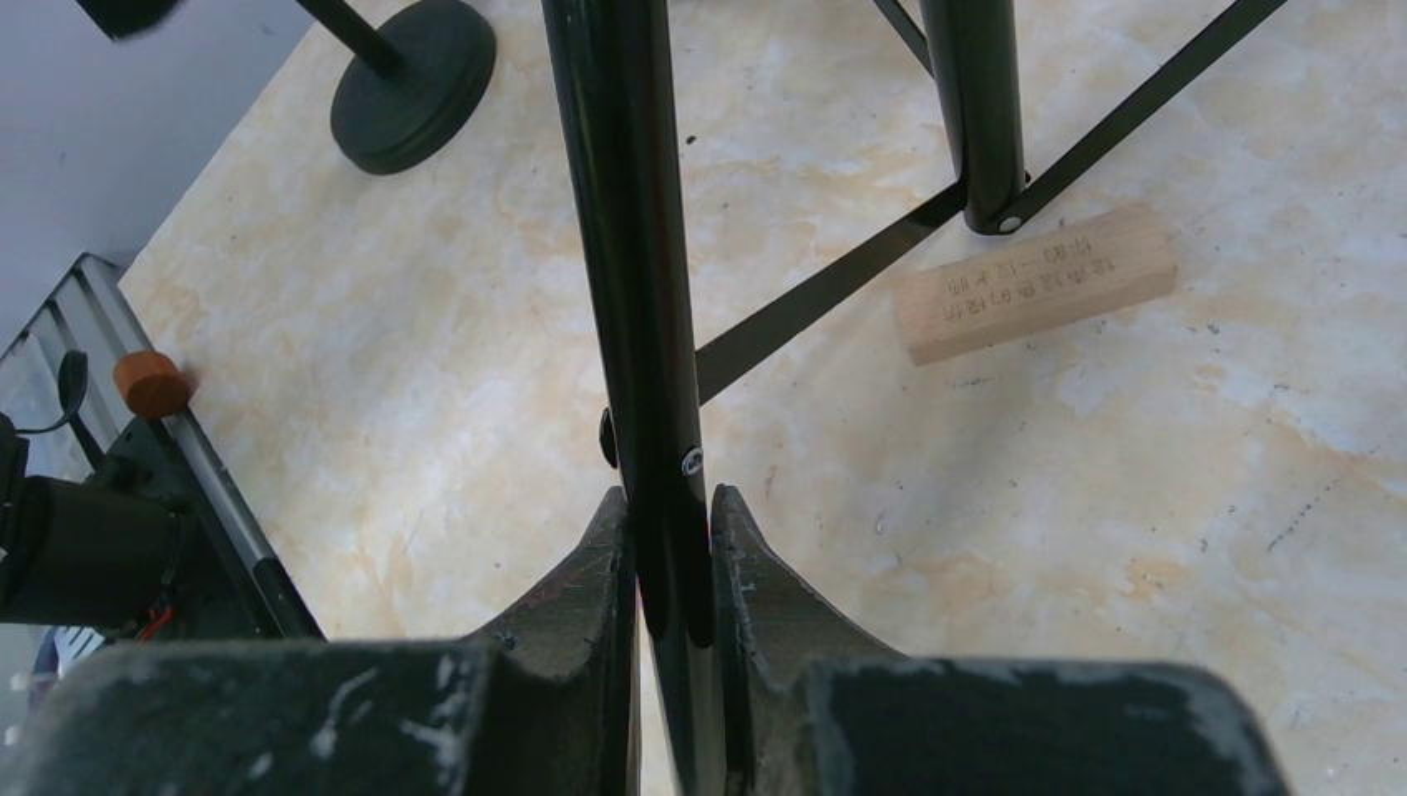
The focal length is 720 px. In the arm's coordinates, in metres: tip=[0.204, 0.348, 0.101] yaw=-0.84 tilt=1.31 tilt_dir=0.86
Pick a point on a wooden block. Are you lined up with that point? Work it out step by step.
Wooden block: at (1097, 266)
Where the gripper would land, going straight down: (812, 574)
Offset right in the picture ≈ 0.095 m
Offset up in the picture ≈ 0.076 m
Picture right, in the arm's axes = (cos(yaw), sin(yaw)) = (cos(-0.84), sin(-0.84)) = (0.667, -0.745)
Picture up, in the arm's axes = (-sin(yaw), cos(yaw)) = (0.745, 0.667)
Move = offset right × picture right + offset up × picture up = 0.095 × (0.667, -0.745) + 0.076 × (0.745, 0.667) = (0.120, -0.020) m
Target = tip + move = (0.204, 0.348) + (0.120, -0.020) = (0.324, 0.328) m
Length of the move = √(0.120² + (-0.020)²) = 0.122 m
Lined up (within 0.02 m)? 0.122 ≥ 0.02, so no
